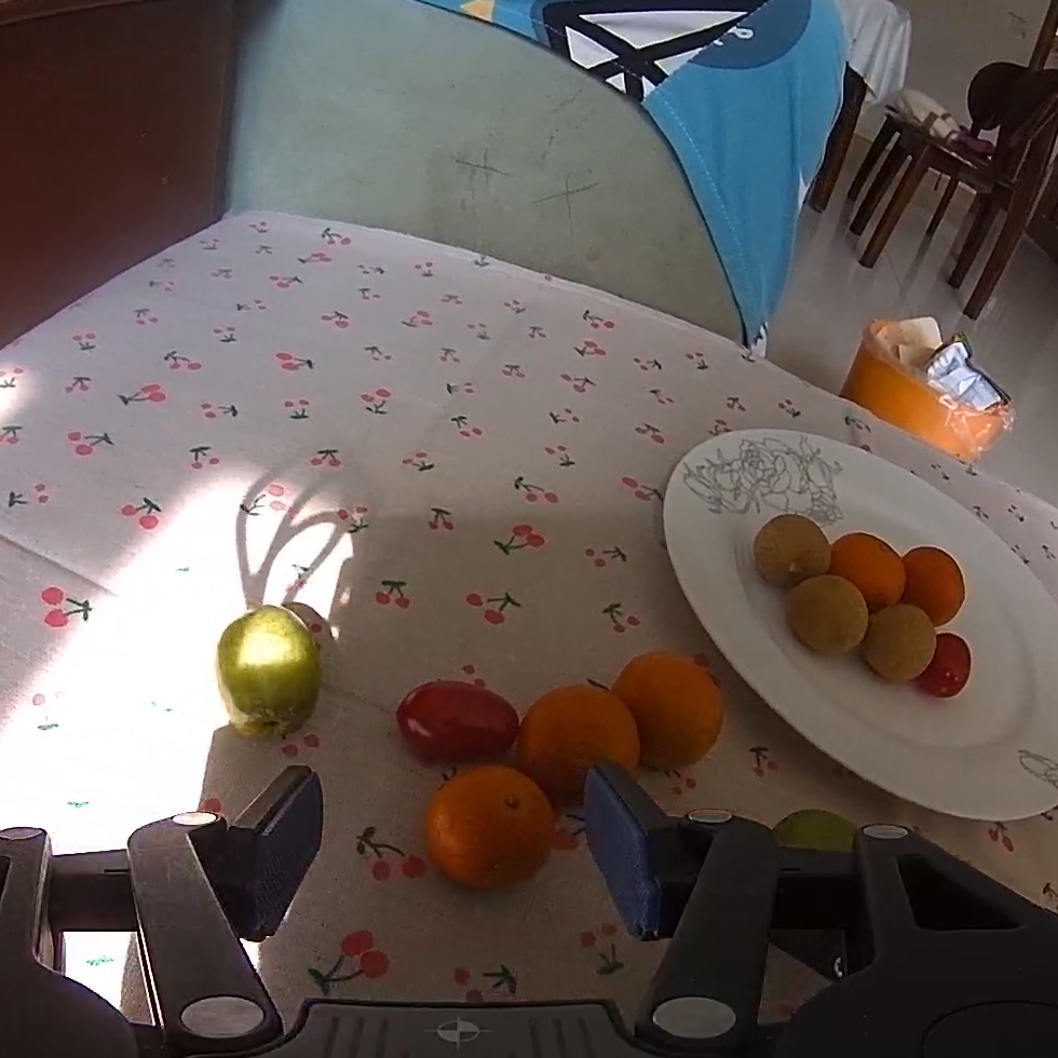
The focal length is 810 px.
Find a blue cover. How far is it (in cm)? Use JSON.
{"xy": [673, 4], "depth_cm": 30.5}
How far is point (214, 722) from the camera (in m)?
0.204
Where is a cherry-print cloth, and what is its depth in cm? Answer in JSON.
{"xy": [433, 447], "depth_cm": 30.6}
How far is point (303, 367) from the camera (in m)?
0.327
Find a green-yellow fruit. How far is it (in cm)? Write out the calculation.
Pixel: (265, 658)
Edge pixels: (266, 606), (270, 733)
Size in pixels = sqrt((270 - 266)^2 + (733 - 606)^2) = 127 px
Real size: about 3.3 cm
Depth = focal length * real size / size in pixels = 810 * 3.3 / 127 = 21.0 cm
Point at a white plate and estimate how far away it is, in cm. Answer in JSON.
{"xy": [1002, 749], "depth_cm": 24.3}
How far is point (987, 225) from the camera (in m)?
1.880
